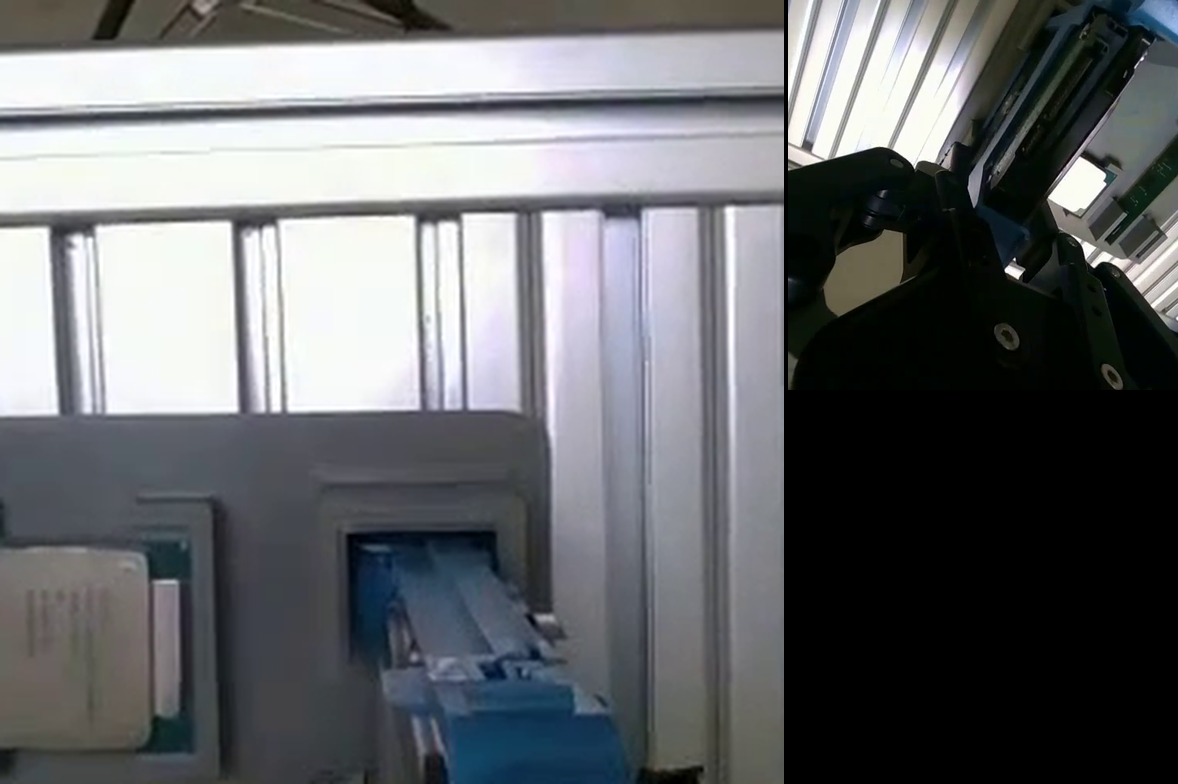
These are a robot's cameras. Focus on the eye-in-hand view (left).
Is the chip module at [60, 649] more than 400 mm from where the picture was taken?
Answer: No.
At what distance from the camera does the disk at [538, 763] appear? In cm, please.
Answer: 12.9 cm.
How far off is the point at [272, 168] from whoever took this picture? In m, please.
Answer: 0.266 m.
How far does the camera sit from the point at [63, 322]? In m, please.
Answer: 0.267 m.
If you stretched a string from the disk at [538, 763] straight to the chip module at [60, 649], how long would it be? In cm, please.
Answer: 14.6 cm.
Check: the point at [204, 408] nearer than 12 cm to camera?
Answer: No.
